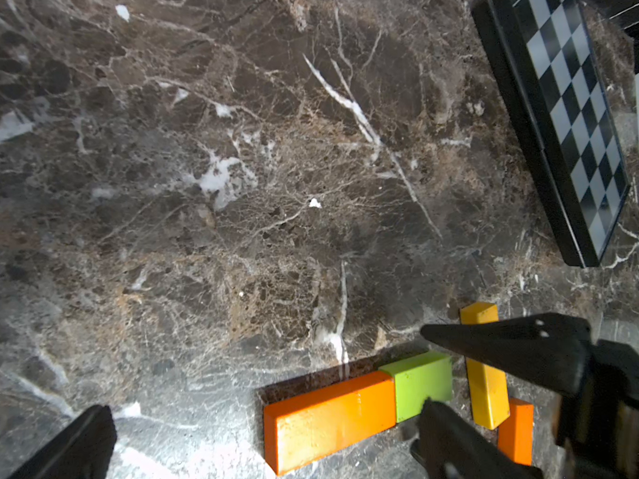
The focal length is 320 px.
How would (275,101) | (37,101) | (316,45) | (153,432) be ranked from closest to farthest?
1. (37,101)
2. (153,432)
3. (275,101)
4. (316,45)

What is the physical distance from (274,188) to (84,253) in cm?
10.2

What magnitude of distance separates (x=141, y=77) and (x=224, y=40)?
5.1cm

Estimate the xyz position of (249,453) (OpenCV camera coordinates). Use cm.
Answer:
(-3.8, 10.8, 16.8)

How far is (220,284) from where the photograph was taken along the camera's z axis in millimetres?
160

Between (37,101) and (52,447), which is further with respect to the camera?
(37,101)

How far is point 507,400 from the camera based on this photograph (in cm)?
30.1

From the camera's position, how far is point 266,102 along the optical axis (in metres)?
0.180

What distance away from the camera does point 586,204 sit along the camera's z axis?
380 millimetres

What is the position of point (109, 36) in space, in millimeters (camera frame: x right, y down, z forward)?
(-96, -87, 129)

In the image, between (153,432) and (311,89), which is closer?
(153,432)

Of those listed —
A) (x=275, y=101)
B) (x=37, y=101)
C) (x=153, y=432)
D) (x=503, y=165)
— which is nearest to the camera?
(x=37, y=101)

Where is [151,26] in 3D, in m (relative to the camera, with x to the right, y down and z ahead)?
(-0.082, -0.097, 0.141)

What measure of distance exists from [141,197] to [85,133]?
0.034 metres

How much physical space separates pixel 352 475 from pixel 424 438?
0.141 m

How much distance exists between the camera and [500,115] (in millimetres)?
343

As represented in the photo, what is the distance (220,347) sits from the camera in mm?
159

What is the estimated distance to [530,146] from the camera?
360 millimetres

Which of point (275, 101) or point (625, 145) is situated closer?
point (275, 101)

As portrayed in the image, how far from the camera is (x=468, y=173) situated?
12.04 inches

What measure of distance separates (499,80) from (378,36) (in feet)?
0.524

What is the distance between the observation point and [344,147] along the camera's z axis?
0.217 m

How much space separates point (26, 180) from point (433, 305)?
0.269 meters
